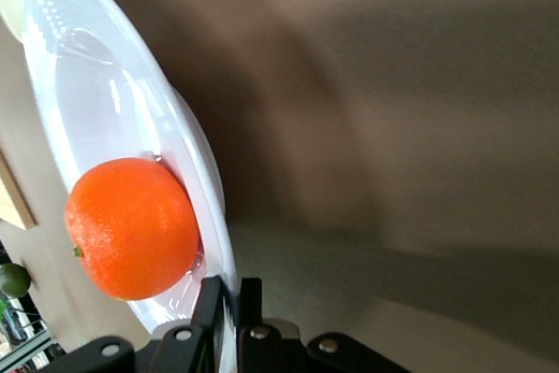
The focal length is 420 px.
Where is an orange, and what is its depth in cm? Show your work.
Position in the image: (130, 218)
Endpoints: (108, 161), (157, 293)
Span in pixels = √((157 - 108)² + (293 - 161)²) = 141 px
True span ≈ 6.4 cm
Distance from the camera = focal length × true span / span in pixels = 420 × 6.4 / 141 = 19.1 cm
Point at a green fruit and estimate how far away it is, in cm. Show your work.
Position in the image: (13, 275)
Endpoints: (13, 263), (13, 297)
Span in pixels = 297 - 263 = 34 px
True span ≈ 7.6 cm
Distance from the camera = focal length × true span / span in pixels = 420 × 7.6 / 34 = 93.9 cm
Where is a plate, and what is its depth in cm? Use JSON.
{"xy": [108, 102], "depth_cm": 22.9}
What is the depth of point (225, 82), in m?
0.180
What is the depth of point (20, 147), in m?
0.509
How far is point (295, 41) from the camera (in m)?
0.145
